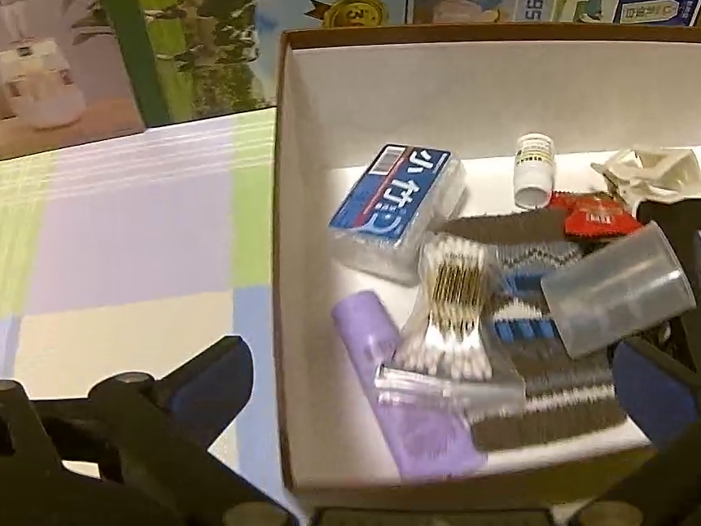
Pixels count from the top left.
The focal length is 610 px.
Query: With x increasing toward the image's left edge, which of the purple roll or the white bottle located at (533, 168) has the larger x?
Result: the purple roll
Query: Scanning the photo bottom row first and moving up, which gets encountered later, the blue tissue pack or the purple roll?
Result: the blue tissue pack
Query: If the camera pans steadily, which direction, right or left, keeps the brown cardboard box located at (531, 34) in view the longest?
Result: right
